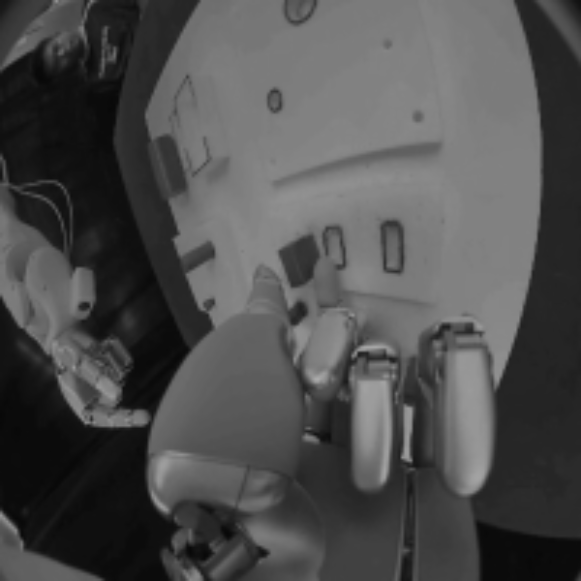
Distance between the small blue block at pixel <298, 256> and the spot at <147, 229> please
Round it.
19 inches

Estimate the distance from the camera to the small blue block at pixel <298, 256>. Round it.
5 inches

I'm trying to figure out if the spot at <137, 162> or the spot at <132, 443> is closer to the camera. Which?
the spot at <137, 162>

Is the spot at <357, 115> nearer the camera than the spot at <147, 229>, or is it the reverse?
the spot at <357, 115>

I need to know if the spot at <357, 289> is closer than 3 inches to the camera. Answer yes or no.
no

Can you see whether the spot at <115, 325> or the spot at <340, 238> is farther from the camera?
the spot at <115, 325>

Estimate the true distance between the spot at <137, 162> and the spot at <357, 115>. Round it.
17 inches

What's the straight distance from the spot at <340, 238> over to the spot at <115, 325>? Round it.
51 inches

